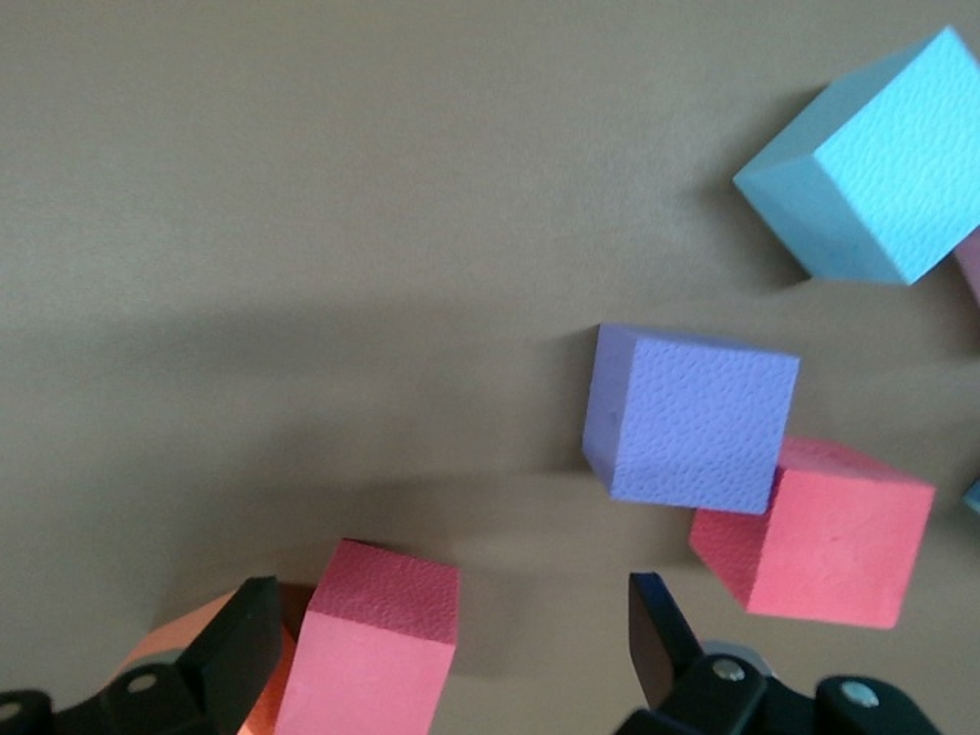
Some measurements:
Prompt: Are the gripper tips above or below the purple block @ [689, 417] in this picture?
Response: below

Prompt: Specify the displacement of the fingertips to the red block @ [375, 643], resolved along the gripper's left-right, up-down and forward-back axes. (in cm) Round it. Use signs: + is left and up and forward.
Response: +3, -5, +6

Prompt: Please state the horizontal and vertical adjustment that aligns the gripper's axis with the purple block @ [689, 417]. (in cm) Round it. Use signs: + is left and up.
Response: -8, +4

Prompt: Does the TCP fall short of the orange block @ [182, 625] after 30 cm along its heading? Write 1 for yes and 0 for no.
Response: 0

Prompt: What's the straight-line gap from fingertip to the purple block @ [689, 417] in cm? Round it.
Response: 10

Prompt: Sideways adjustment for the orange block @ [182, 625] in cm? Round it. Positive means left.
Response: +13

